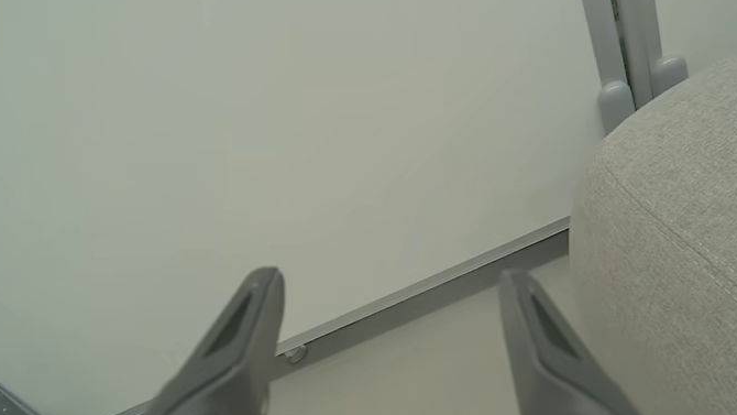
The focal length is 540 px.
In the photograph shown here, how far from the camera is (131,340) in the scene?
30.44 inches

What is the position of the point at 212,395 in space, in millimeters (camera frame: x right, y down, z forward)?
(-23, 28, 78)

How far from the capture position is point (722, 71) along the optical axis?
1.223ft

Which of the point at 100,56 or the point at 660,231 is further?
the point at 100,56

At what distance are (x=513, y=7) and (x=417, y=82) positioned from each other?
0.431 ft

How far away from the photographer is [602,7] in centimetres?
61.6

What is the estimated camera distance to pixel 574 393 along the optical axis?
7.7 cm

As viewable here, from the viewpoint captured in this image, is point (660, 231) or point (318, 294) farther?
point (318, 294)

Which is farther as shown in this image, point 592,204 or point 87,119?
point 87,119

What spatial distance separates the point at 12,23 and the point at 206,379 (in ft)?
2.07

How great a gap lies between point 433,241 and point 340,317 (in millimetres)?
182

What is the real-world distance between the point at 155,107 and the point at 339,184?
0.762ft

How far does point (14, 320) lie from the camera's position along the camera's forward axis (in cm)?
73.5

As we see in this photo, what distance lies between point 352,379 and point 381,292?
0.14 m

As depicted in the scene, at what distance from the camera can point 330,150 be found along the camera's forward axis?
0.66 meters

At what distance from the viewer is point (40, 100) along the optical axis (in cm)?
60.2

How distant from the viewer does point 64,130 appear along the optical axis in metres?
0.62

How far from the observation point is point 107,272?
71.5 centimetres

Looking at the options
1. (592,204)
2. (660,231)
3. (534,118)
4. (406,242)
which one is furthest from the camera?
(406,242)

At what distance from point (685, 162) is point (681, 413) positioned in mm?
148

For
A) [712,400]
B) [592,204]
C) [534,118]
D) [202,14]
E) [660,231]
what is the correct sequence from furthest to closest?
[534,118] > [202,14] > [592,204] > [660,231] > [712,400]

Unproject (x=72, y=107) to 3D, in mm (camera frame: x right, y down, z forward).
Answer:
(-333, -112, 610)

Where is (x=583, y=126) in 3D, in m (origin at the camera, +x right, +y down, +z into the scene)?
(0.270, -0.101, 0.678)
